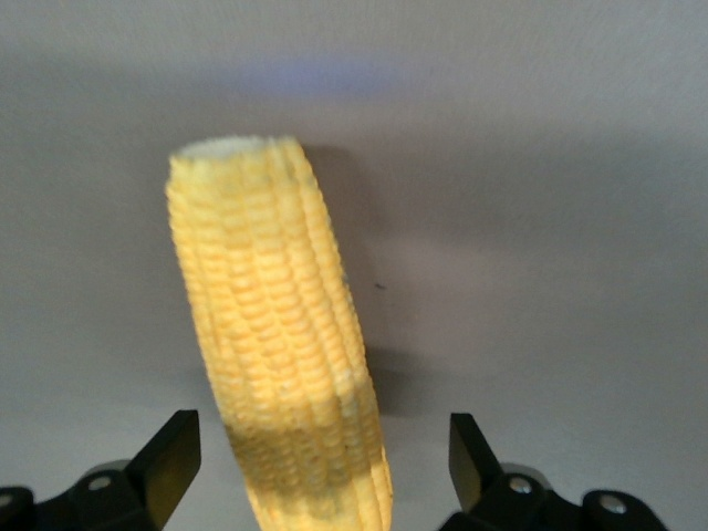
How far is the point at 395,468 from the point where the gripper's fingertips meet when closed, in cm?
4.2

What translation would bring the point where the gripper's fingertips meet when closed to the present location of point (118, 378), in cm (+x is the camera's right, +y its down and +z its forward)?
(-8.3, -1.6, 0.4)

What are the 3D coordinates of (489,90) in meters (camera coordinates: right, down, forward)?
(0.037, -0.050, 0.119)

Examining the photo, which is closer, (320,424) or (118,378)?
(320,424)

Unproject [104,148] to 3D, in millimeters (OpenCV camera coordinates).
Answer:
(-77, -36, 130)

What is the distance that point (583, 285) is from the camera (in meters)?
0.14

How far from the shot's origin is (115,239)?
14.3 centimetres

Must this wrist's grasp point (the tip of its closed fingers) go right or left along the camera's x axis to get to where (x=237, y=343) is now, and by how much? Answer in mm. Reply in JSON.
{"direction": "left", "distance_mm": 19}

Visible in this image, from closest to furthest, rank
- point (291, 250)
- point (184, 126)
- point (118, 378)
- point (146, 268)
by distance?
point (291, 250) < point (184, 126) < point (146, 268) < point (118, 378)

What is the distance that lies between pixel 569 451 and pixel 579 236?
9.5cm

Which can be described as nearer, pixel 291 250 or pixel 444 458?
pixel 291 250

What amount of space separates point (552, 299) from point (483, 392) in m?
0.04

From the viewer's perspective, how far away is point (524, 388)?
0.16 metres

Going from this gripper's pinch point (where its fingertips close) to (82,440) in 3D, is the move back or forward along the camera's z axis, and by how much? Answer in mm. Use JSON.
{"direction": "forward", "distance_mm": 20}

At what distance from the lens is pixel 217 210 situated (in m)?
0.10

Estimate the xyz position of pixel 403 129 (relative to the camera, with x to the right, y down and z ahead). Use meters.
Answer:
(0.014, -0.040, 0.124)

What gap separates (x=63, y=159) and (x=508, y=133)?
5.35 inches

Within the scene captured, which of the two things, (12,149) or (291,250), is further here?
(12,149)

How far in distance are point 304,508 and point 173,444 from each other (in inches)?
1.72

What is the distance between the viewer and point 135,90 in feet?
0.40

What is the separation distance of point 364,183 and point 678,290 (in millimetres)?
111

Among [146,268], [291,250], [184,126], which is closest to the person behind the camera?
[291,250]

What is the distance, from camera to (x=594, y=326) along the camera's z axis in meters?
0.15

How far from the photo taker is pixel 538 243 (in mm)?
137

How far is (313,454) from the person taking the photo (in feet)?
0.39

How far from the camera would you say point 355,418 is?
12.3 centimetres

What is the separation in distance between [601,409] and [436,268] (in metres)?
0.09
